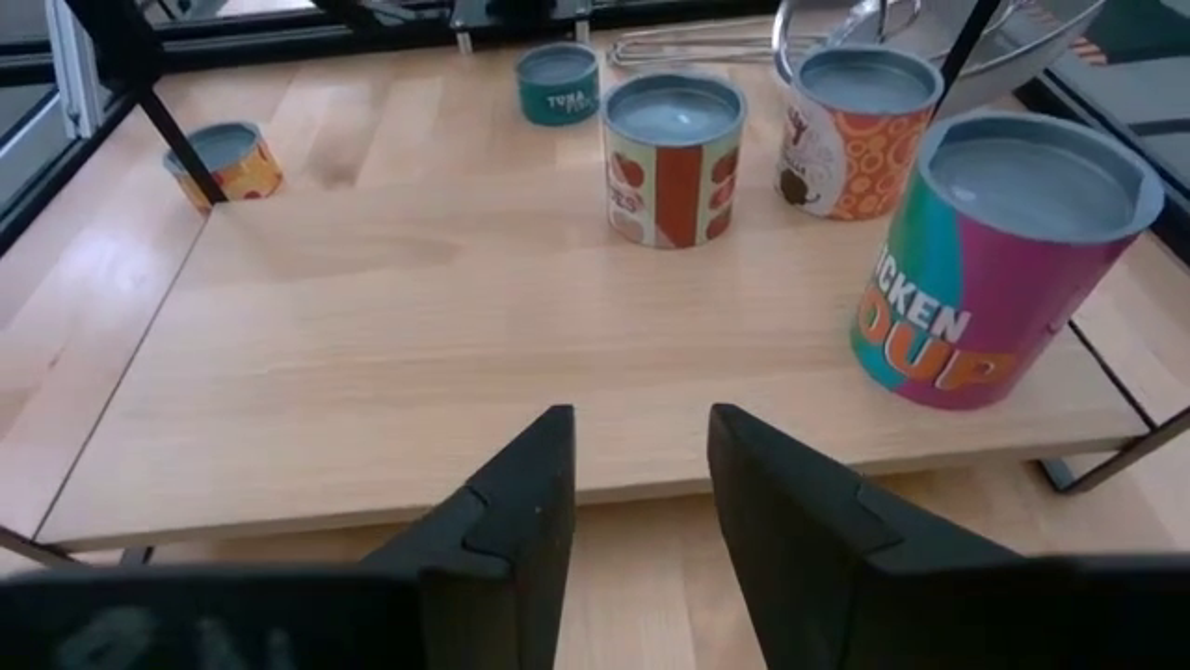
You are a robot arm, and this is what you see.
Report the longest visible dimension of the green-and-red labelled can at pixel (675, 114). Give it in centimetres.

About 8.4 cm.

Width of the green-and-red labelled can at pixel (675, 114) please. Give it in centimetres.

Somewhere near 5.7 cm.

Of the two, the tall chicken soup can at pixel (1034, 198) and the green-and-red labelled can at pixel (675, 114), which is closest to the camera?

Looks like the tall chicken soup can.

What width must the gripper clear to close on the tall chicken soup can at pixel (1034, 198)? Give it in centimetres.

About 6.7 cm across.

Between the tall chicken soup can at pixel (1034, 198) and the green-and-red labelled can at pixel (675, 114), what's the distance? Give it in centimetres.

About 15.1 cm, straight-line.

